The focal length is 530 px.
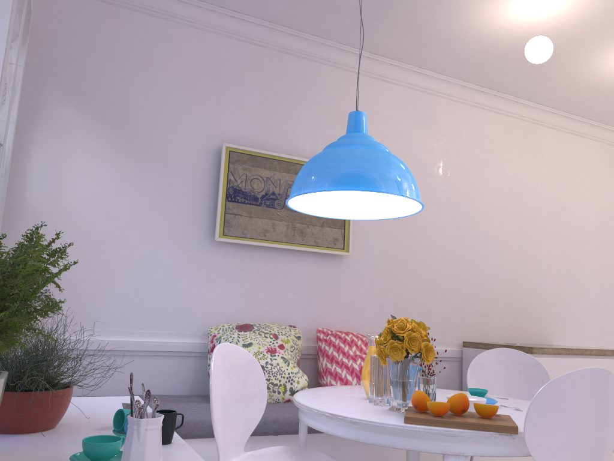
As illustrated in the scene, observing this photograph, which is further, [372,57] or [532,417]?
[372,57]

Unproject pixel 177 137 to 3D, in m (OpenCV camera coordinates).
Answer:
(-0.81, -0.58, 3.32)

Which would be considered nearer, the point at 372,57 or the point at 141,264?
the point at 141,264

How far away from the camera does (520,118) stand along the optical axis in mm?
4693

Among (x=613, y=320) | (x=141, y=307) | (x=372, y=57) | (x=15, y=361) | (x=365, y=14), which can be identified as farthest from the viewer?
(x=613, y=320)

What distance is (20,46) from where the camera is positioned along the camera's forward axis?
2.51 meters

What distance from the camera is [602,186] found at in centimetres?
508

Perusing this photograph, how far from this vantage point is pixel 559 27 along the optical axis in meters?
3.52

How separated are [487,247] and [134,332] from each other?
282 centimetres

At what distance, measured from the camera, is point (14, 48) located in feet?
7.66

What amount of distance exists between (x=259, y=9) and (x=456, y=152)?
1.92m

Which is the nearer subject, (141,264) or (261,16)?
(141,264)

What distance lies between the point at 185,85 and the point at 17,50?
1113 millimetres

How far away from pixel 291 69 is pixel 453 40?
45.5 inches

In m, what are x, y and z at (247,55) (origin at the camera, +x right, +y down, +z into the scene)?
(-0.40, -1.19, 3.61)

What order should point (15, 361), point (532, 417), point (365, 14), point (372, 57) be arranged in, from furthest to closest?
point (372, 57), point (365, 14), point (532, 417), point (15, 361)

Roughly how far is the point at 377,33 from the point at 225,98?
116 centimetres

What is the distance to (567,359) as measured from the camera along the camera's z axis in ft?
11.8

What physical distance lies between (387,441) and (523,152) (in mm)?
3642

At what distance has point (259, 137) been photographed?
3.57 m

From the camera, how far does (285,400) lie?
2.89m

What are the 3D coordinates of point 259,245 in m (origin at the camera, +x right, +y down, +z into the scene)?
(-0.30, 0.09, 3.40)

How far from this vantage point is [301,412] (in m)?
2.09
